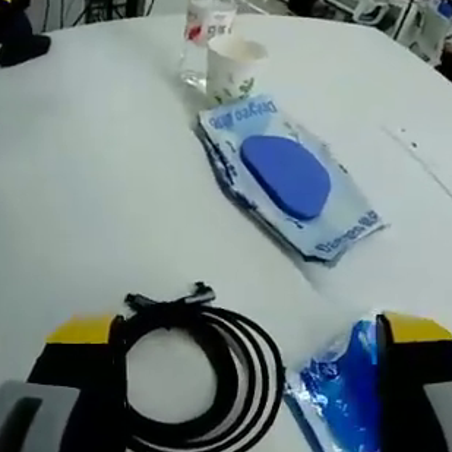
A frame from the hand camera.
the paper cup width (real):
0.055 m
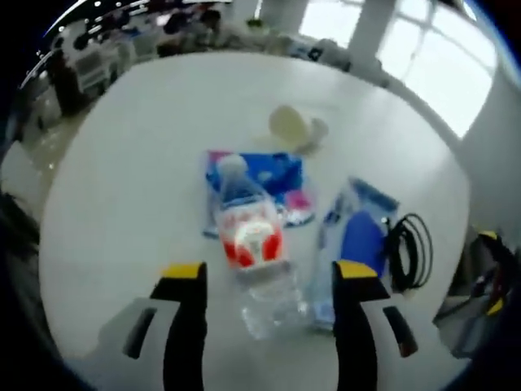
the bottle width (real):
0.044 m
